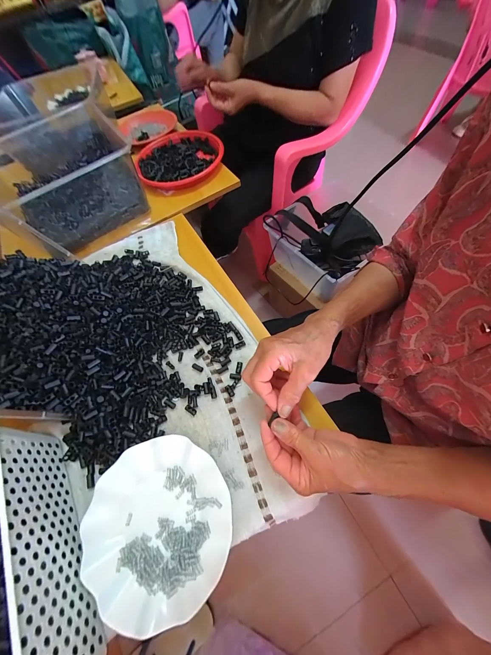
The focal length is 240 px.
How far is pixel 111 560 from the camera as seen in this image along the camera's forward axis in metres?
0.29

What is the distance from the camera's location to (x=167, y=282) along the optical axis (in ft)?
1.56

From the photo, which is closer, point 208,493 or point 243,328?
point 208,493

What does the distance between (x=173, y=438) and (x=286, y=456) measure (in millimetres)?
159

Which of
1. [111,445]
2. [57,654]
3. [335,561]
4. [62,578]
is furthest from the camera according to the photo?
[335,561]

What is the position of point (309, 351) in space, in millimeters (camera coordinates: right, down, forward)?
(74, 28, 276)

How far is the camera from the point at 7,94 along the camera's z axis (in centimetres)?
71.6

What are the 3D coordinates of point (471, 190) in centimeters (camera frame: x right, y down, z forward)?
(20.9, -12.7, 22.2)

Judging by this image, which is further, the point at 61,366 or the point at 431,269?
the point at 61,366

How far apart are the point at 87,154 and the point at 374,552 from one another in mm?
1305

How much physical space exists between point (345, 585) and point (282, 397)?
2.311ft

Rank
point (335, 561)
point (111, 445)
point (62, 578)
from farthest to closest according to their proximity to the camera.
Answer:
1. point (335, 561)
2. point (111, 445)
3. point (62, 578)

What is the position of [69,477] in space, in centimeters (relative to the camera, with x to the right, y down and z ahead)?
(-24.8, 21.2, 33.9)

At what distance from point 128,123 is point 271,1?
1.775 feet

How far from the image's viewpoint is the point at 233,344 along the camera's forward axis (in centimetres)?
40.9

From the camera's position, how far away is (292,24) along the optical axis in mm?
591

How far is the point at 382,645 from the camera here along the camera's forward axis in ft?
1.81

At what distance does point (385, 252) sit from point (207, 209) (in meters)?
0.53

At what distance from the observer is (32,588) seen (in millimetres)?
228

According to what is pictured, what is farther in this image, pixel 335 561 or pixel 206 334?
pixel 335 561

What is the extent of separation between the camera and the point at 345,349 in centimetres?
44.9

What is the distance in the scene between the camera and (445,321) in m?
0.28

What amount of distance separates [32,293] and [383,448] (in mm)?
551
